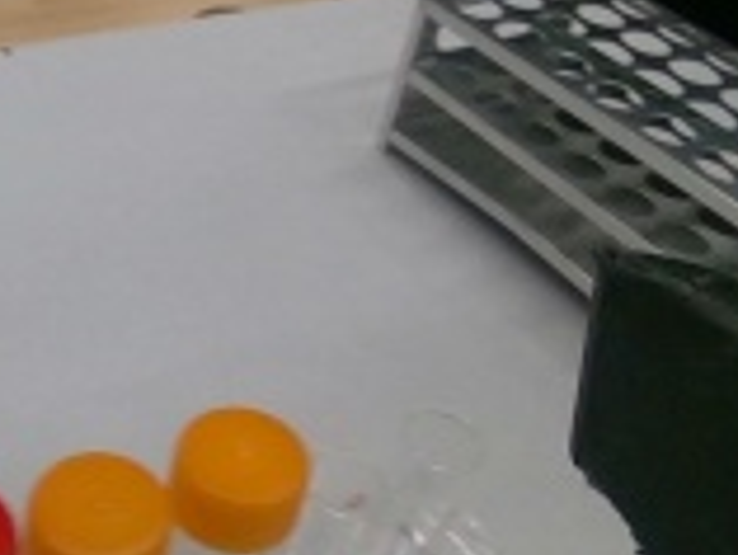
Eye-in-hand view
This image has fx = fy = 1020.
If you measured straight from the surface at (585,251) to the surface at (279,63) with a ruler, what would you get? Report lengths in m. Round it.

0.19m.

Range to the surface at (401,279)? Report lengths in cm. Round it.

40cm.

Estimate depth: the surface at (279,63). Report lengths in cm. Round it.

51cm.

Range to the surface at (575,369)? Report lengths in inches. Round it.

15in.

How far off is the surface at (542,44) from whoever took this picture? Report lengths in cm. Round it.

41cm.

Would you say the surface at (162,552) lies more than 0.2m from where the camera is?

No.

